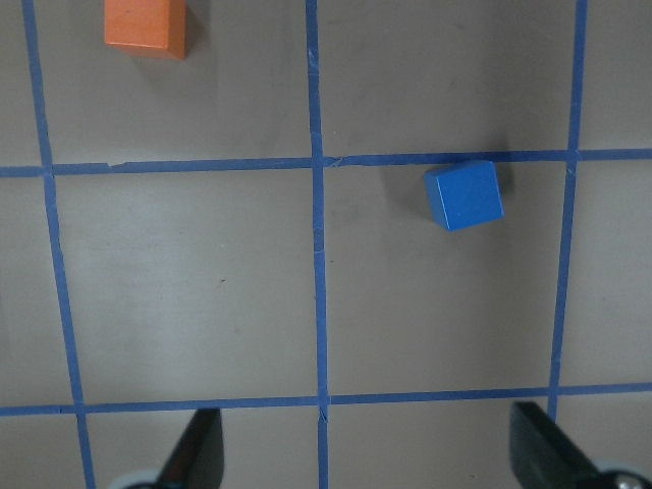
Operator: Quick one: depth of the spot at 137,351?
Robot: 46.8 cm
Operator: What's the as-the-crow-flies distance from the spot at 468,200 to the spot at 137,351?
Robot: 34.5 cm
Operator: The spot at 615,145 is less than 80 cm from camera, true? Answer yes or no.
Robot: yes
